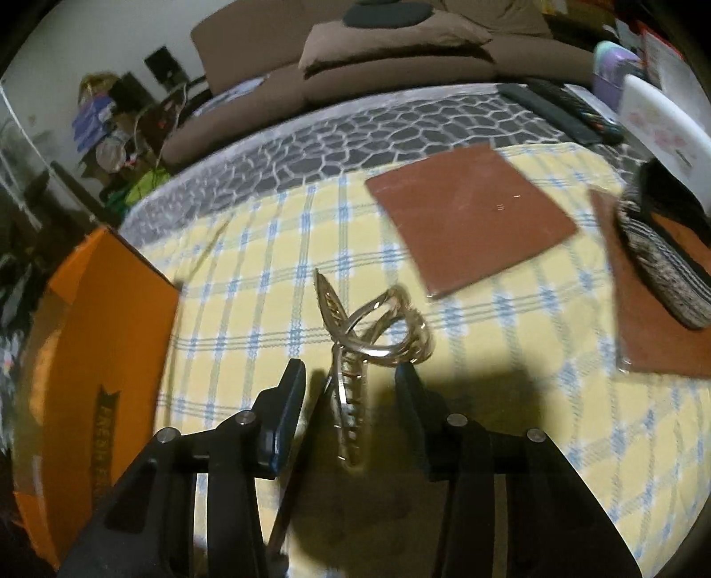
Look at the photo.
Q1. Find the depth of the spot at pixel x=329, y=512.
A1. 97 mm

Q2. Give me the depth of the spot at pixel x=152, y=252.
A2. 273 mm

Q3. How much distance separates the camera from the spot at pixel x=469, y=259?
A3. 142 mm

